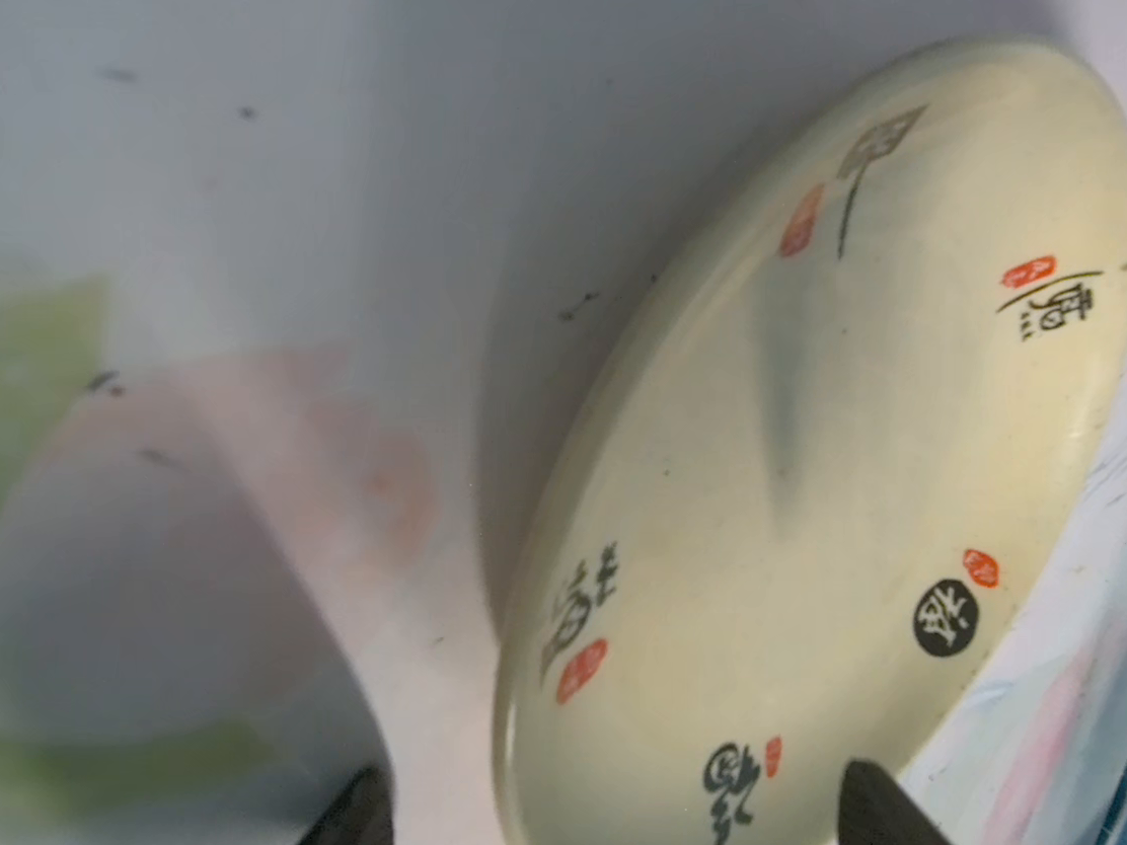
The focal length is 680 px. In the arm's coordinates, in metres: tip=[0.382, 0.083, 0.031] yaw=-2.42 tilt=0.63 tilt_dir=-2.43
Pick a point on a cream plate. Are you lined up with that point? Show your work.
Cream plate: pixel (817, 482)
Going straight down, the gripper lands at: (574, 718)
Offset right in the image ≈ 0.056 m
Offset up in the image ≈ 0.016 m
Image right, in the arm's axes = (cos(yaw), sin(yaw)) = (cos(-2.42), sin(-2.42)) = (-0.751, -0.661)
Image up, in the arm's axes = (-sin(yaw), cos(yaw)) = (0.661, -0.751)
Move = offset right × image right + offset up × image up = 0.056 × (-0.751, -0.661) + 0.016 × (0.661, -0.751) = (-0.031, -0.049) m
New position = tip + move = (0.382, 0.083) + (-0.031, -0.049) = (0.351, 0.034) m
Distance to move = √((-0.031)² + (-0.049)²) = 0.058 m
Lined up (within 0.02 m)? 0.058 ≥ 0.02, so no
